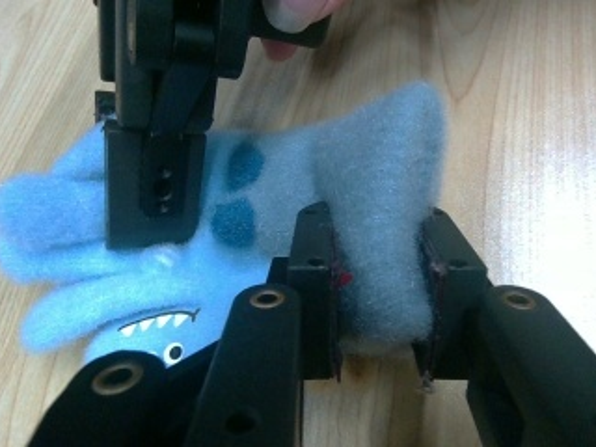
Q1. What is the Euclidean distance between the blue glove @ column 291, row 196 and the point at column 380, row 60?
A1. approx. 3.2 inches

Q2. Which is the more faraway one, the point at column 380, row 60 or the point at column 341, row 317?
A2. the point at column 380, row 60

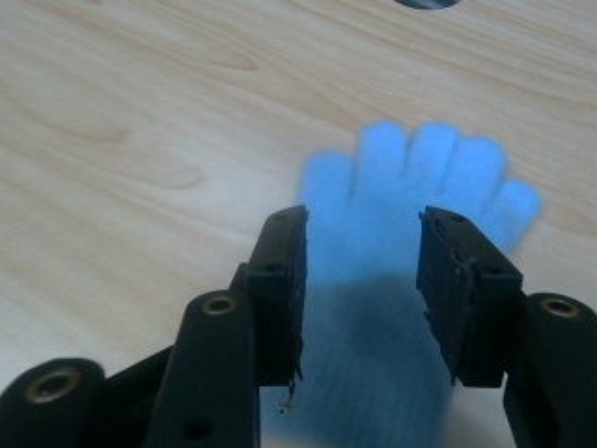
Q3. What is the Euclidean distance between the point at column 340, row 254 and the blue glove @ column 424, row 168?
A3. approx. 1.9 inches

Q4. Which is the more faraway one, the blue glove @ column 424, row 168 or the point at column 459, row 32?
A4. the point at column 459, row 32

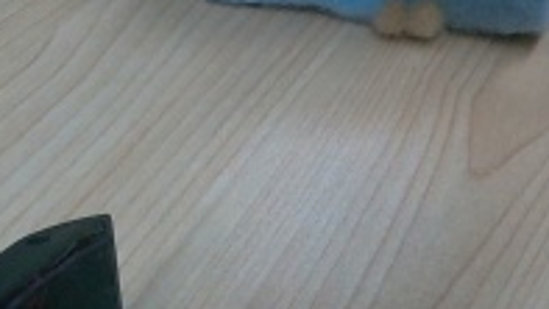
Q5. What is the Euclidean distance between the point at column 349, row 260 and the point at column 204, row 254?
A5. approx. 1.3 inches

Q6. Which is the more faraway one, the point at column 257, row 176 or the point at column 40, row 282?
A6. the point at column 257, row 176

